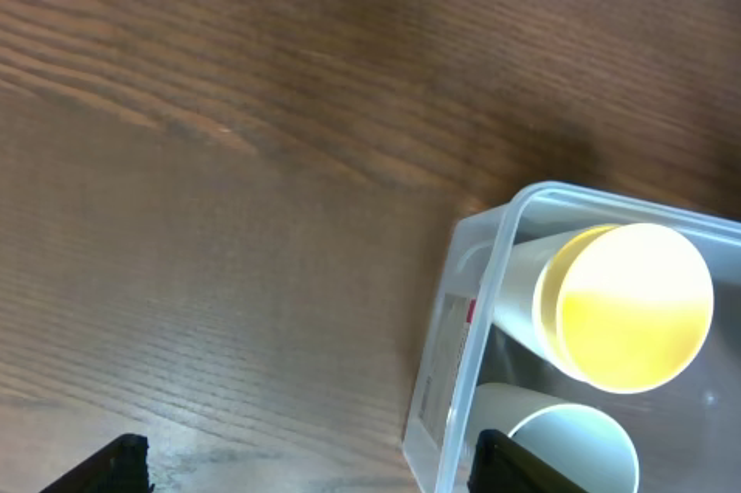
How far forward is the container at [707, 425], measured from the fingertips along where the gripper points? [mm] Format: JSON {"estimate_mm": 198}
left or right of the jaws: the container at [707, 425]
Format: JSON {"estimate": "right"}
